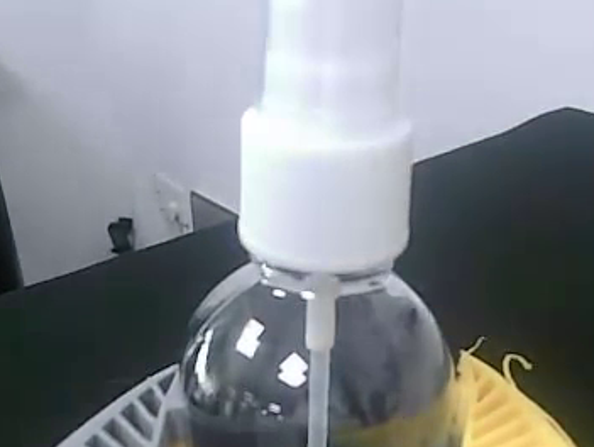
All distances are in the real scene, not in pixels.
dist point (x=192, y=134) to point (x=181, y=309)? 101.3 centimeters
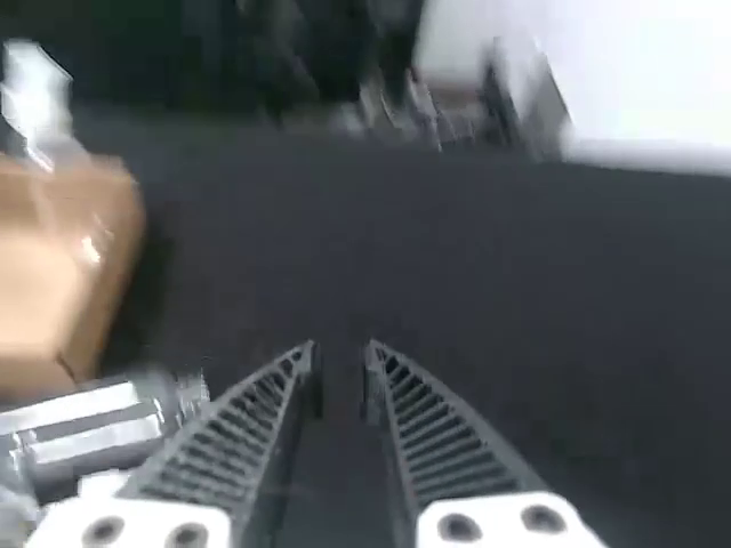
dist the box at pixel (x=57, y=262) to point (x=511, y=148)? 36.7 centimeters
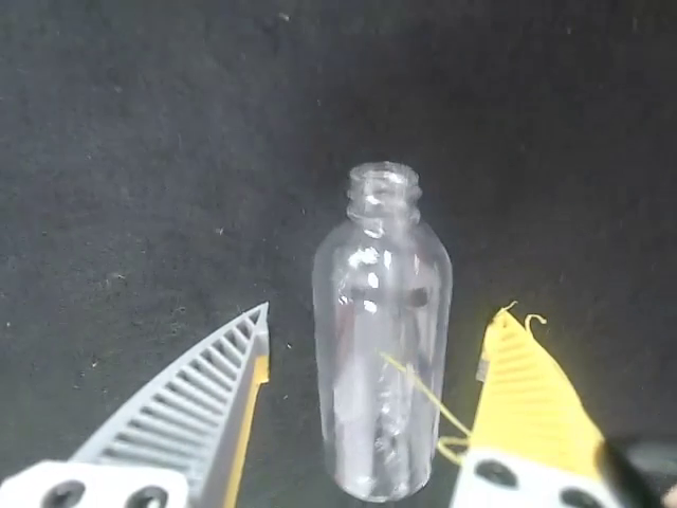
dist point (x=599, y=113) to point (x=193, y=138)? 12.0 centimeters
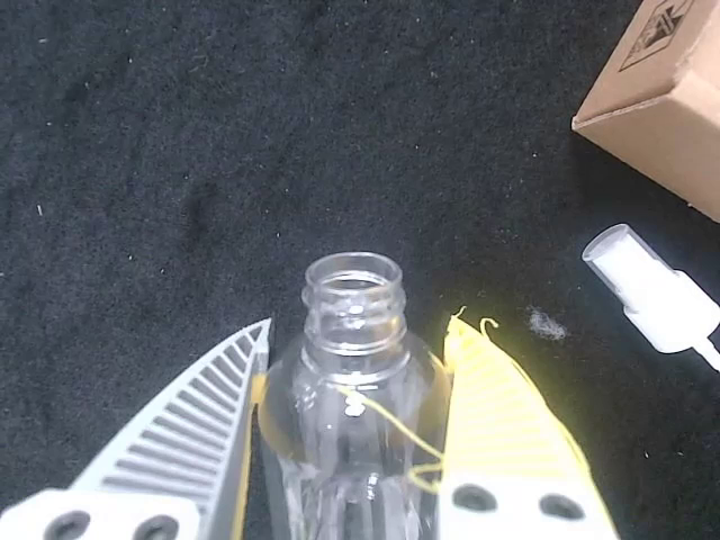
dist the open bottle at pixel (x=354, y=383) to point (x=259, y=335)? 2.9 centimeters
